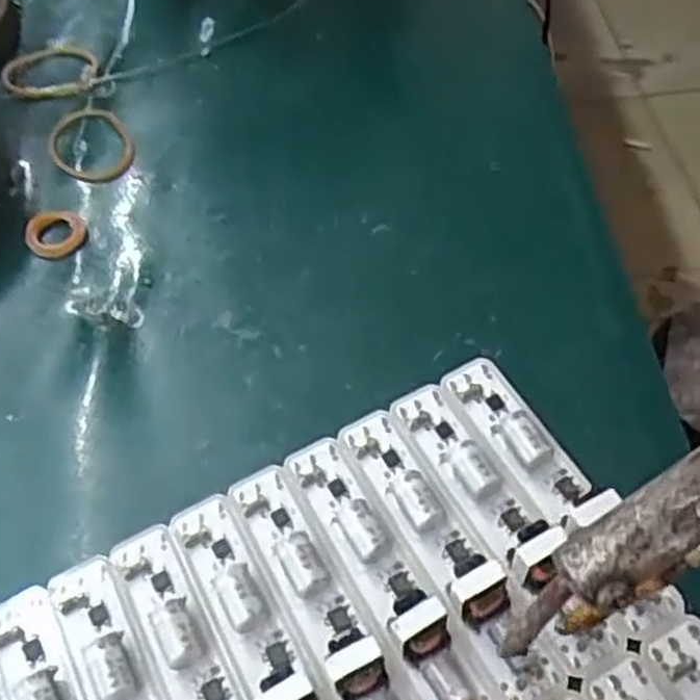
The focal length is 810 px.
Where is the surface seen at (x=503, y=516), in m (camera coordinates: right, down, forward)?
(0.035, 0.038, 0.188)

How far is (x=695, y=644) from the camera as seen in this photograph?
0.559 feet

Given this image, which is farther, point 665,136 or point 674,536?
point 665,136

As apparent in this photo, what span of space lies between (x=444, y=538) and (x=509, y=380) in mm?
46

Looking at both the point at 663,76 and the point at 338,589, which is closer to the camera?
the point at 338,589

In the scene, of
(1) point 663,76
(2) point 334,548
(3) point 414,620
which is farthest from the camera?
(1) point 663,76

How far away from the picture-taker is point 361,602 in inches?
7.08

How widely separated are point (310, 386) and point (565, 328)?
0.235 ft

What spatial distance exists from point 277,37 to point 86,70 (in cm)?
7.2

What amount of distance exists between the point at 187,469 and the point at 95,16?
21.2 centimetres

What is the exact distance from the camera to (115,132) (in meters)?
0.28

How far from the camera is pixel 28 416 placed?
8.47 inches

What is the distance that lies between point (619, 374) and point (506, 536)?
2.19 inches

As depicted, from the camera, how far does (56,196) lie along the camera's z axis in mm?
262

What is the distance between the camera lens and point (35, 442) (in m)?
0.21

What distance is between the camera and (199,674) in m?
0.17

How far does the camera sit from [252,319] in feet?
0.74

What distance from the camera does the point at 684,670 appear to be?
0.17 m

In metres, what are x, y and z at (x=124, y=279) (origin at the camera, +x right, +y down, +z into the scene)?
(-0.067, -0.021, 0.239)

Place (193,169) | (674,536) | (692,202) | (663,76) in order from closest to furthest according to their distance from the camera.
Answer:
(674,536)
(193,169)
(692,202)
(663,76)

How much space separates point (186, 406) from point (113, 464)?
2.4cm

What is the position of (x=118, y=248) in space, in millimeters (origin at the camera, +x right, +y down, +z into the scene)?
(-71, -31, 247)

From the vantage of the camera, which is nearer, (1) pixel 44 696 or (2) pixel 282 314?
(1) pixel 44 696
